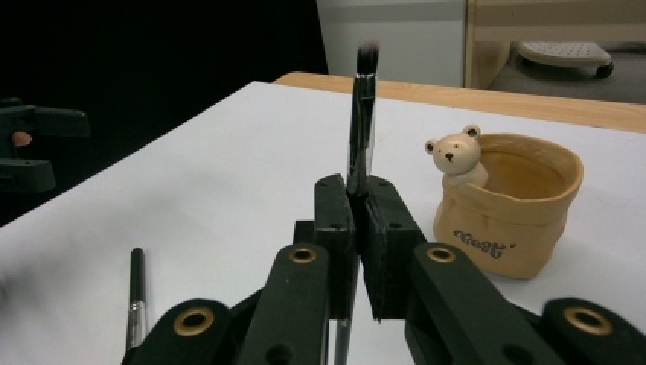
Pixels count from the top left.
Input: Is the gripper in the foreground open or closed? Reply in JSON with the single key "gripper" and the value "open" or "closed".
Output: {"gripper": "closed"}
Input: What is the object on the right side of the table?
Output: It is a tan, sack-shaped pot with a small bear figure on its rim.
Input: Which of these two is further from the camera: pixel (412, 67), the slim brush at (363, 120)? Answer in a sentence.
Output: Pixel (412, 67) is more distant.
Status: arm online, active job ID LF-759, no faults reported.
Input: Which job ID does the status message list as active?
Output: The active job ID is LF-759.
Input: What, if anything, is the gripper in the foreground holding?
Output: The gripper is holding a slim brush with dark bristles.
